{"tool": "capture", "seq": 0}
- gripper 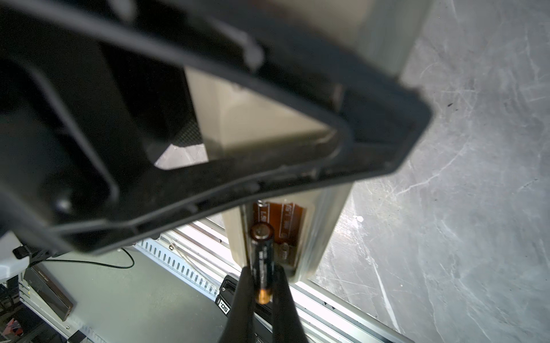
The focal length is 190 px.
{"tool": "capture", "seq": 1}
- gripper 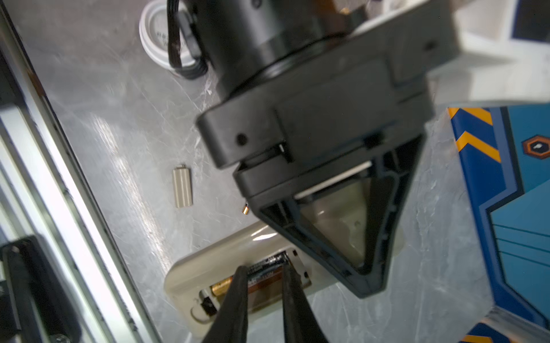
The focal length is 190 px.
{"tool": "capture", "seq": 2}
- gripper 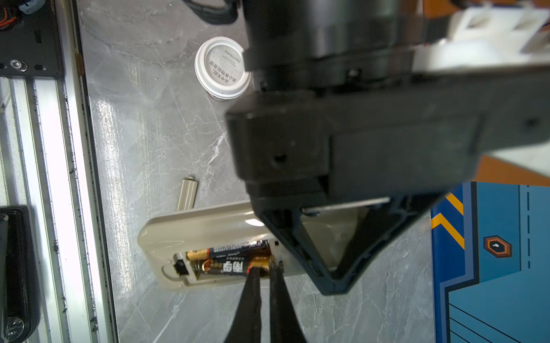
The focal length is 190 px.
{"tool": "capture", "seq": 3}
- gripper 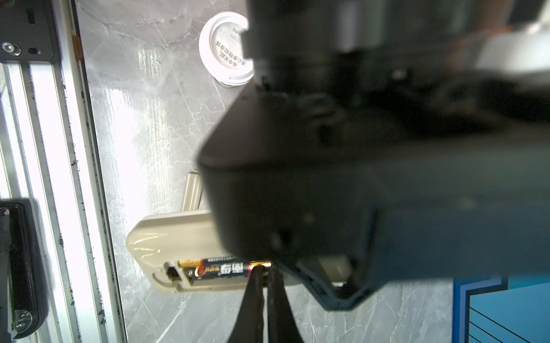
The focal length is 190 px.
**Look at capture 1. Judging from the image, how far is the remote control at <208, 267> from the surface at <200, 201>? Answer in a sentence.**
Going straight from the remote control at <208, 267> to the surface at <200, 201> covers 0.217 m.

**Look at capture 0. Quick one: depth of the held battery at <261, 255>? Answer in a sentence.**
Relative to the camera, the held battery at <261, 255> sits at a depth of 0.081 m.

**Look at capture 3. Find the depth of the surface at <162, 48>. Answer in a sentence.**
Along the camera's viewing axis, the surface at <162, 48> is 0.264 m out.

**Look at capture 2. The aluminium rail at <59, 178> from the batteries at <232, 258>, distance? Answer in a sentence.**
Measured in 3D, the distance from the aluminium rail at <59, 178> to the batteries at <232, 258> is 0.298 m.

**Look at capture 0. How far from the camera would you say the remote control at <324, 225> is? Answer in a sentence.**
From the lens, the remote control at <324, 225> is about 0.070 m away.

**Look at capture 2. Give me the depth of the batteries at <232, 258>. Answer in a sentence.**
From the lens, the batteries at <232, 258> are about 0.105 m away.

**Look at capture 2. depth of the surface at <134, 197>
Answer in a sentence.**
The range from the camera to the surface at <134, 197> is 0.282 m.

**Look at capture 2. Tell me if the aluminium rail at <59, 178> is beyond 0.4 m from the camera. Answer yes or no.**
No.

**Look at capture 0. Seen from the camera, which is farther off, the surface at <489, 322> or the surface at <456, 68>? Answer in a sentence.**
From the camera's viewpoint, the farther of the surface at <489, 322> and the surface at <456, 68> is the surface at <489, 322>.

